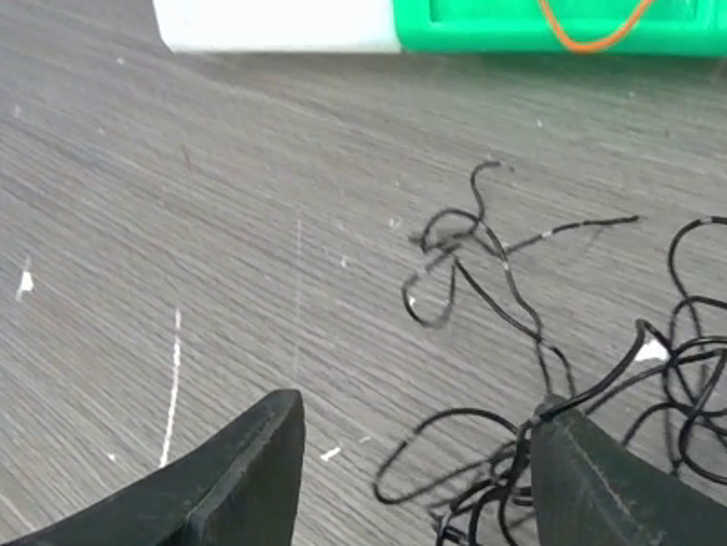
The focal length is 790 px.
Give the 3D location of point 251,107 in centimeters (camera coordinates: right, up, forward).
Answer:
(-4.9, 7.2, 35.6)

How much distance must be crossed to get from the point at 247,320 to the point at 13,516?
11.9 centimetres

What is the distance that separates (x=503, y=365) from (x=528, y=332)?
0.013 m

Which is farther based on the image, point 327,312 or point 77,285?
point 77,285

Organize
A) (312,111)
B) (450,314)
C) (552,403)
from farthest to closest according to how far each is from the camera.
1. (312,111)
2. (450,314)
3. (552,403)

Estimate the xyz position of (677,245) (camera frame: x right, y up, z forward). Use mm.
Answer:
(96, 8, 233)

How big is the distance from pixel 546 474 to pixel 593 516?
0.115 feet

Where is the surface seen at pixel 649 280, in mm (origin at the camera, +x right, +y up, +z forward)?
(87, -2, 232)

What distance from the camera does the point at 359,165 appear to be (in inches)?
12.17

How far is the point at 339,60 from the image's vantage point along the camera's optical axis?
34.3cm

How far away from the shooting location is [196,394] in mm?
293

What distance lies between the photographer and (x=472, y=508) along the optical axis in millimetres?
225

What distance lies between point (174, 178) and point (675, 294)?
8.81 inches

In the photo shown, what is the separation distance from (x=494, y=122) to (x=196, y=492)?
22.1cm

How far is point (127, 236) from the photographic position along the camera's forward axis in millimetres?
353

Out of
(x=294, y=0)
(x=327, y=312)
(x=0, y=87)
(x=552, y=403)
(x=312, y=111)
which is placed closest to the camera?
(x=552, y=403)

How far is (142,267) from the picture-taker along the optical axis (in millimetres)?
339

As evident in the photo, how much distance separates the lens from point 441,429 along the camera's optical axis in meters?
0.241

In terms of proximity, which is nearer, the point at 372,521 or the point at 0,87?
the point at 372,521

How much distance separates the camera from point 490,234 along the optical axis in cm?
26.6

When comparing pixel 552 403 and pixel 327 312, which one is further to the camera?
pixel 327 312

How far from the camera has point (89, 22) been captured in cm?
45.4

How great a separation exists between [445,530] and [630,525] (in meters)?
0.153
